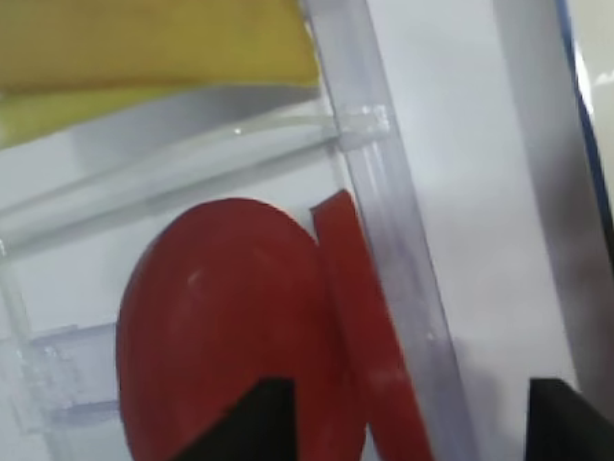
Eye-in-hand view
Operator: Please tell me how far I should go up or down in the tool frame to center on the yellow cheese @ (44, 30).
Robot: up by 6.6 centimetres
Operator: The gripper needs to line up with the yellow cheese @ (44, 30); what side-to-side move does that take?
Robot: left by 7.1 centimetres
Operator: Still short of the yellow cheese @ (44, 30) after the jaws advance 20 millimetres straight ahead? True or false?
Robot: true
